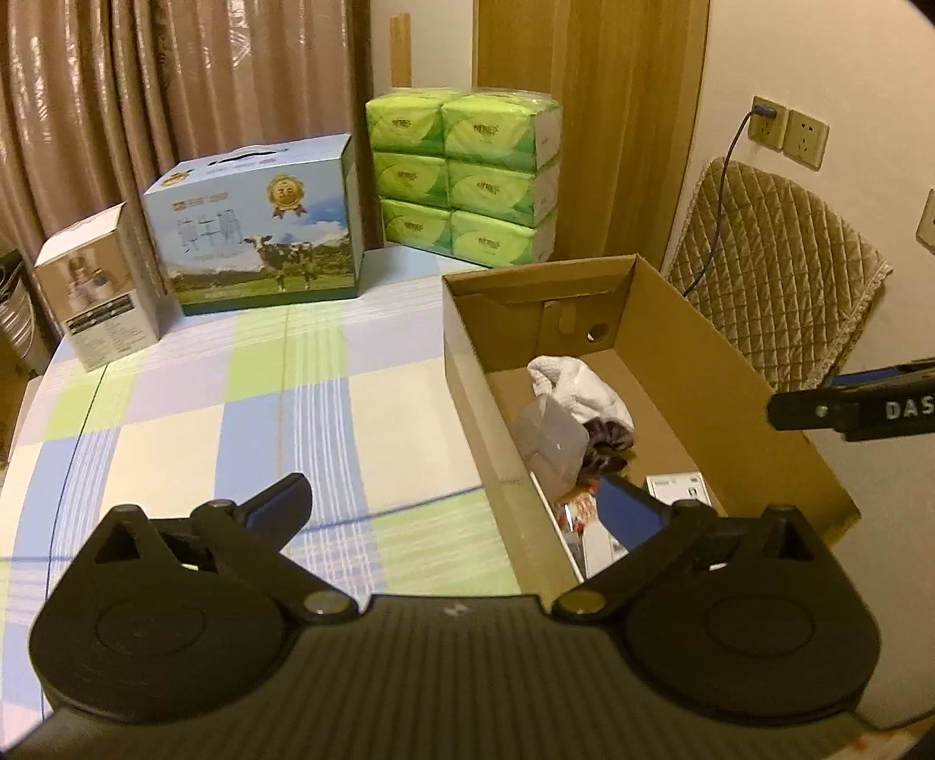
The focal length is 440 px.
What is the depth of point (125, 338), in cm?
47.3
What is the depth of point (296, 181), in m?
0.454
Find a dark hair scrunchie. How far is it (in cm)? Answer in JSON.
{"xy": [608, 448], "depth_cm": 37.7}
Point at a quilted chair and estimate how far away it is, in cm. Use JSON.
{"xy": [778, 293], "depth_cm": 59.5}
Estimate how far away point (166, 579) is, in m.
0.056
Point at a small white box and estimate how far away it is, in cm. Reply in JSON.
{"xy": [97, 293], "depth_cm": 41.3}
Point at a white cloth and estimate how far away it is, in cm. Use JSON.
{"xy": [585, 389], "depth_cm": 38.9}
